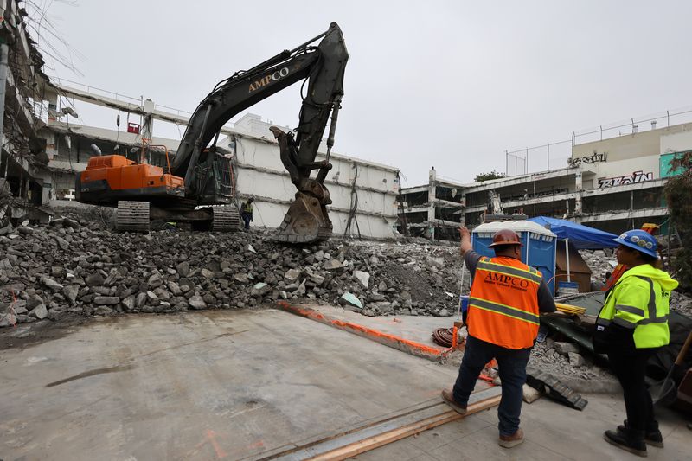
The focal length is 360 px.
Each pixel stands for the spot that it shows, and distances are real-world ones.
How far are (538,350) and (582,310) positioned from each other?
693 mm

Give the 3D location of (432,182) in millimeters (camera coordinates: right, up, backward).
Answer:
(10593, 5902, -44125)

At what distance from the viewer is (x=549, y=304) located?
8.42 feet

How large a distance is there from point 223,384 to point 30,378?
6.18ft

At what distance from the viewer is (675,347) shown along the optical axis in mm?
3508

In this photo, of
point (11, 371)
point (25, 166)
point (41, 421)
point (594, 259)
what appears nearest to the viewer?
point (41, 421)

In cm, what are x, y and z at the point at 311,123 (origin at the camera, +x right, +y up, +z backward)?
(-74, 233, -788)

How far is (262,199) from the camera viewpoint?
2183 cm

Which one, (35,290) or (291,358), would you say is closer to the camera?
(291,358)

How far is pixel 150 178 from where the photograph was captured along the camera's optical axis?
30.2 feet

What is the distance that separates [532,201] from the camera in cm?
3941

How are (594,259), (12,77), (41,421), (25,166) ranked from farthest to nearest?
(594,259)
(25,166)
(12,77)
(41,421)

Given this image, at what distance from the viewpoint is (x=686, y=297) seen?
8.71 meters

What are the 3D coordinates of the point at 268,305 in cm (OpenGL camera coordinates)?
(-153, -149, -716)

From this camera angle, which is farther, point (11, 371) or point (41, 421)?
point (11, 371)

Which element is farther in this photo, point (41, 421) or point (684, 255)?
point (684, 255)

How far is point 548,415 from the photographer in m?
3.05

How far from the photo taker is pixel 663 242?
12633 millimetres

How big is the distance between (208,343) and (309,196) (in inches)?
168

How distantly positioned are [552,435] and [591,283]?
360 inches

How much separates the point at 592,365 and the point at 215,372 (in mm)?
3949

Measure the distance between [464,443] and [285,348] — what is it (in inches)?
97.2

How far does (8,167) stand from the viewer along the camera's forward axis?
44.4 ft
